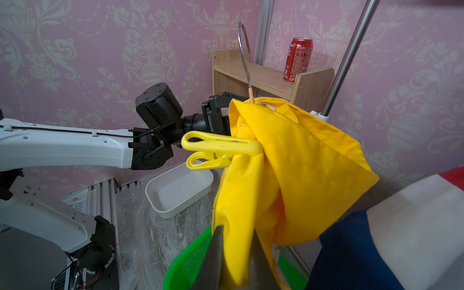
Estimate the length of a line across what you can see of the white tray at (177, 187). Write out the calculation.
Physical size ≈ 17.4 cm
Opposite edges: (168, 170), (191, 204)
Apparent size = √((191 - 168)² + (204 - 170)²) = 41 px
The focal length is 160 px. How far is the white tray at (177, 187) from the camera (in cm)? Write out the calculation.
Distance = focal length · physical size / apparent size = 160 · 17.4 / 41 = 67.9 cm
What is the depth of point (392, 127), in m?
0.455
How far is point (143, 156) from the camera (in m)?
0.318
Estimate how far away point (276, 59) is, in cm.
73.3
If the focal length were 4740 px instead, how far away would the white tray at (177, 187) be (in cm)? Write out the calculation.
Distance = focal length · physical size / apparent size = 4740 · 17.4 / 41 = 2011.6 cm
